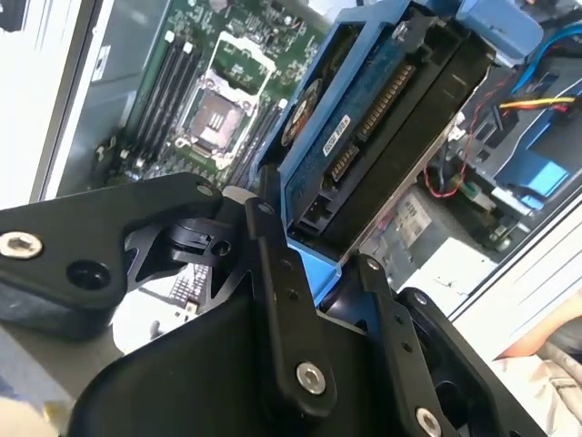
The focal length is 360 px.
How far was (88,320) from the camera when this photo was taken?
0.062 metres

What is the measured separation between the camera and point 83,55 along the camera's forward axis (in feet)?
0.869

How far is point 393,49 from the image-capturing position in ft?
0.380

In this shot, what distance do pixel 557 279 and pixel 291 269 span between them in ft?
1.210

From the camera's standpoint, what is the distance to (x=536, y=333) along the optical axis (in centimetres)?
74.6

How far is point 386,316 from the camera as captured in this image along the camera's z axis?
92 millimetres

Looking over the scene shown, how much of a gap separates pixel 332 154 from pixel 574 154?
1.066 feet

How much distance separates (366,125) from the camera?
11.5 cm

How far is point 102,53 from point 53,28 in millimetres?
188

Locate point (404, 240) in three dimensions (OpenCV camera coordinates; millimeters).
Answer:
(123, 25, 389)

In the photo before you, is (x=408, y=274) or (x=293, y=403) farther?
(x=408, y=274)

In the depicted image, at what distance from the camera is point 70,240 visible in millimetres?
70

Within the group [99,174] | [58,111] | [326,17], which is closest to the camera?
[58,111]

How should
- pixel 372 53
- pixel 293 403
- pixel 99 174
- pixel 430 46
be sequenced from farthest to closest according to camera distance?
1. pixel 99 174
2. pixel 372 53
3. pixel 430 46
4. pixel 293 403

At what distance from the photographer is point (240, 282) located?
9.5 cm

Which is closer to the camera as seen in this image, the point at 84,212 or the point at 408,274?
the point at 84,212

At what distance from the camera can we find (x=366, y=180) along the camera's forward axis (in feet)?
0.386

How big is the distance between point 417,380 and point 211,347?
0.144ft

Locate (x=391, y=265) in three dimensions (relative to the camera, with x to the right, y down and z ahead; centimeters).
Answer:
(10.9, 5.1, 38.8)

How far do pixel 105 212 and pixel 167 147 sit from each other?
1.251ft

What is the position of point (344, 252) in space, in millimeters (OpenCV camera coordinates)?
(19, 12, 127)

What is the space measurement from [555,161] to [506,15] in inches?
12.26

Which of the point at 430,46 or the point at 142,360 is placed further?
the point at 430,46
